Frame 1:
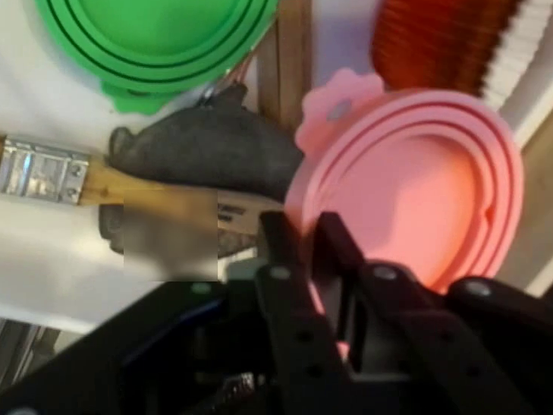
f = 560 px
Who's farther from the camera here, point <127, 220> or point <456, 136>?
point <127, 220>

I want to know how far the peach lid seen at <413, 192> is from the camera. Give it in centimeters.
18.3

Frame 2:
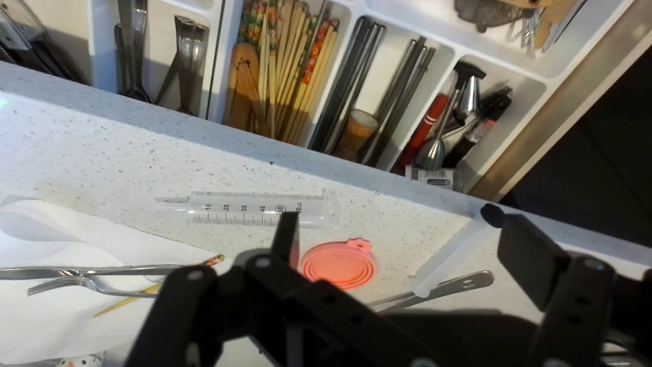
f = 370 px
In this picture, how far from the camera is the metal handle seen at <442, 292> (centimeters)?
47.4

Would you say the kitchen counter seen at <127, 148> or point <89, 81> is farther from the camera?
point <89, 81>

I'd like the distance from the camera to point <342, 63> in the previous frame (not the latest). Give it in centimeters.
23.2

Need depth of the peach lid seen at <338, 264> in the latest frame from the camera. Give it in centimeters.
45.6

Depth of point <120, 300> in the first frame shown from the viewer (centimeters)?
23.5

